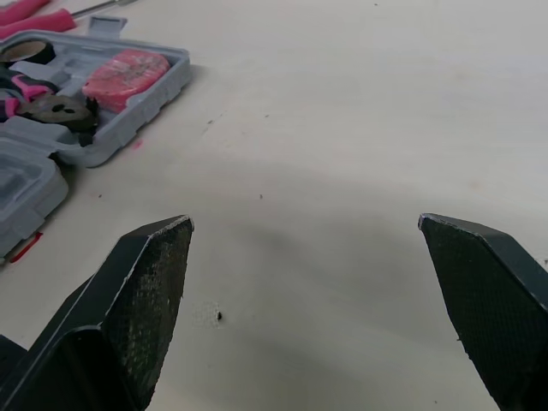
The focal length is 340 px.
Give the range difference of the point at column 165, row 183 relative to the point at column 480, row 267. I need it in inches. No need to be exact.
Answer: 5 inches
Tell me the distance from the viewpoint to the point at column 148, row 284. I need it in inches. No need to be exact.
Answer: 3 inches
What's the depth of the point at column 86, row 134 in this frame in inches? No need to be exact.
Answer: 8 inches
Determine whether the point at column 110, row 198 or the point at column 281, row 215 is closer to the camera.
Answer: the point at column 281, row 215
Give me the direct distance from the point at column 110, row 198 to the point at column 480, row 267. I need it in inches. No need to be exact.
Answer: 8 inches
